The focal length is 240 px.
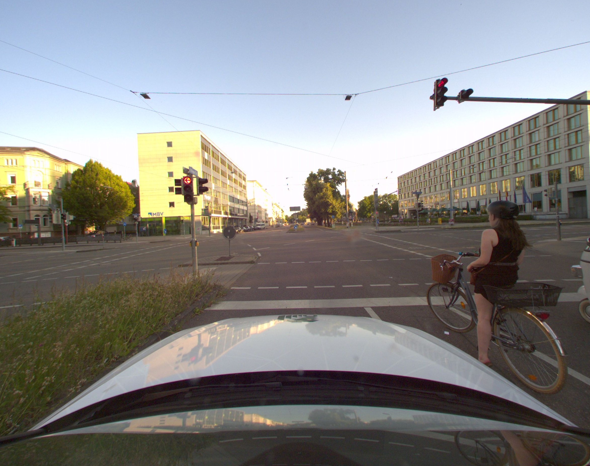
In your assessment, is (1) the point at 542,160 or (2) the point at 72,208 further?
(1) the point at 542,160

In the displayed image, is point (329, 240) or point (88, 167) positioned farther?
point (88, 167)

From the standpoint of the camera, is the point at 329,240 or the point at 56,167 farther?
the point at 56,167

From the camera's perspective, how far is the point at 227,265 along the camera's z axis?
9.56 meters

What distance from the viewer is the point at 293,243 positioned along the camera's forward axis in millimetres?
18459

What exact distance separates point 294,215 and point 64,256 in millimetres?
33892

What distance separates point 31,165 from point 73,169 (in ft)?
26.0

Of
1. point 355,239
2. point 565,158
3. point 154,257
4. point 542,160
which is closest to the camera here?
point 154,257

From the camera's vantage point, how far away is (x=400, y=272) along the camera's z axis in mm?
7581

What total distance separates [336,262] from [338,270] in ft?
5.20

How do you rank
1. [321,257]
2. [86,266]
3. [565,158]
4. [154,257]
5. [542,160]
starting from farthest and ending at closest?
[542,160], [565,158], [154,257], [86,266], [321,257]

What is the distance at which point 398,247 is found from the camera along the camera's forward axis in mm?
14161

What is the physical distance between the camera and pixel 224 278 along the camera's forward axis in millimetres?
7045

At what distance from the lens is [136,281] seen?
5.12 metres

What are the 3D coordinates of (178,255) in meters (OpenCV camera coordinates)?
(-6.80, 1.31, 14.28)

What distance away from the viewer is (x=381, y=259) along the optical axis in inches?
402

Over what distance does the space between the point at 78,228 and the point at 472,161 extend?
10437 centimetres

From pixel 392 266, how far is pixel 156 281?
7119mm

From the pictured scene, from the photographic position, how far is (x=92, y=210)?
4446 cm

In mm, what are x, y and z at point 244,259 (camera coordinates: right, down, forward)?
(-2105, 1106, 10304)

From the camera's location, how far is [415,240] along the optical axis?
17478 millimetres

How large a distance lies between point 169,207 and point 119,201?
905 cm

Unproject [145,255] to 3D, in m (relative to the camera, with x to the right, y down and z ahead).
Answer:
(-9.48, 1.39, 15.61)
